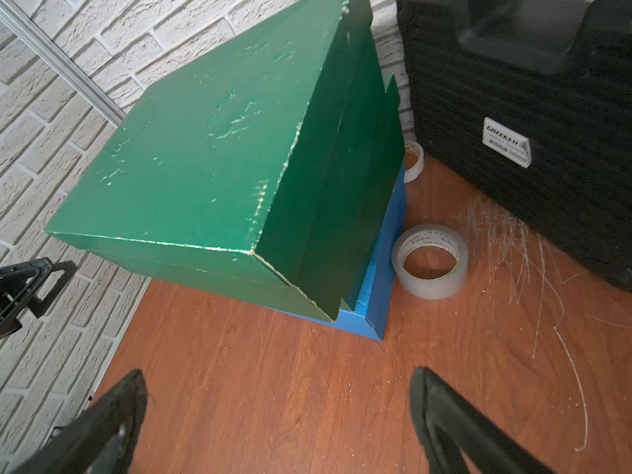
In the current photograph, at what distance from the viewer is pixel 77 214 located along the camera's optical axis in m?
0.266

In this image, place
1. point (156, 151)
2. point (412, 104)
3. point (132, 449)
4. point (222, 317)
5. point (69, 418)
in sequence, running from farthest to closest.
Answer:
point (69, 418) > point (222, 317) > point (412, 104) > point (156, 151) > point (132, 449)

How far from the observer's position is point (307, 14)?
0.228m

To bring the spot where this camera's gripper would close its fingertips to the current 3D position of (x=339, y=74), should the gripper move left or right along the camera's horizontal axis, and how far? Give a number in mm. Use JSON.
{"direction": "right", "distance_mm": 28}

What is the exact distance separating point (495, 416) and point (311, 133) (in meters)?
0.366

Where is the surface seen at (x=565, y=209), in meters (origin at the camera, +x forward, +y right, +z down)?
(0.333, 0.272, -0.029)

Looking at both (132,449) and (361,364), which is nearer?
(132,449)

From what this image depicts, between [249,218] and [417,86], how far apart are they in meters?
0.411

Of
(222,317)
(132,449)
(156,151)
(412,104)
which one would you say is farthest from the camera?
(222,317)

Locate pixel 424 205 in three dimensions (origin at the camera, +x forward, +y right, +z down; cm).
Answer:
(50.2, 18.8, -5.2)

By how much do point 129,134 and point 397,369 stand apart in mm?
472

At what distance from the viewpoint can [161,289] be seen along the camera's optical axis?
677 millimetres

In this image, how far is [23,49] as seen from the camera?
0.535 m

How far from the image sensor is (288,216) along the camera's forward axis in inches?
6.10

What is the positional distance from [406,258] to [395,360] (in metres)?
0.152

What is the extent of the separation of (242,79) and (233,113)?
0.046 m

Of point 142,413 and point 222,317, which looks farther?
point 222,317

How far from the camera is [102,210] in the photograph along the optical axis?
9.22 inches

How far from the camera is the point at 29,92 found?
1.793ft

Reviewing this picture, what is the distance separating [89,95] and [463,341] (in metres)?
0.985

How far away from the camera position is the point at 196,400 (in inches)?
19.34

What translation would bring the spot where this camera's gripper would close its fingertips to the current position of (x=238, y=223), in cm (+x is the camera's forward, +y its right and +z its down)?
(4.8, -3.1, -5.7)

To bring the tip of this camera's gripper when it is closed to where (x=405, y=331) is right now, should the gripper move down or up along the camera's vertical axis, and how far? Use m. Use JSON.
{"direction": "down", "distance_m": 0.081}

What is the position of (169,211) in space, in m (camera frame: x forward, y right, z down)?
(0.179, -0.106, -0.017)

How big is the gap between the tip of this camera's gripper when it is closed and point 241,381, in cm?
44.6

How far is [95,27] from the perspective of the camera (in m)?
0.523

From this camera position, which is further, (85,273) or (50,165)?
(85,273)
